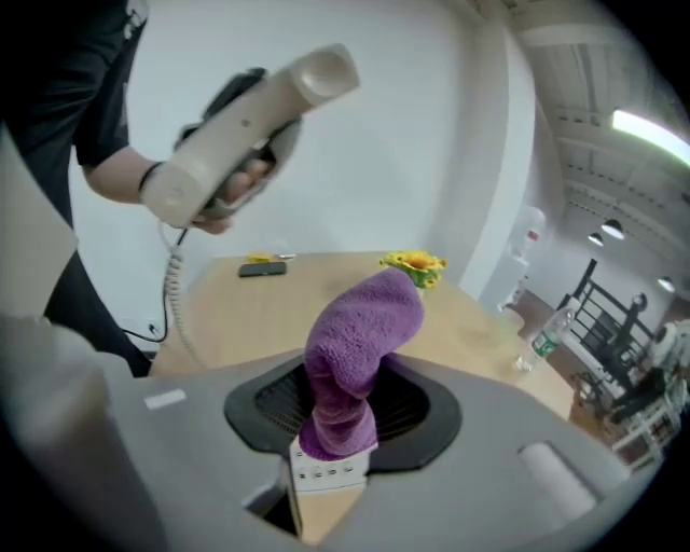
Q1. The bunched purple cloth at (361, 334) from the spot at pixel (361, 395), distance, in cm?
A1. 3.6 cm.

Q2. Is the spot at pixel (307, 125) or is the bunched purple cloth at (361, 334) the farther one from the camera?
A2. The spot at pixel (307, 125).

Q3. The spot at pixel (325, 421) — depth, in cm?
A3. 8.8 cm.

Q4. What is the direct line distance between the spot at pixel (359, 305) and the spot at pixel (477, 240), in cm?
A4. 106.4 cm.

Q5. How far off is the spot at pixel (361, 395) from whoever took this picture, in cm?
A5. 7.9 cm.

Q6. Check whether the distance from the camera to the spot at pixel (359, 305) is below 20 cm.
A6. Yes.

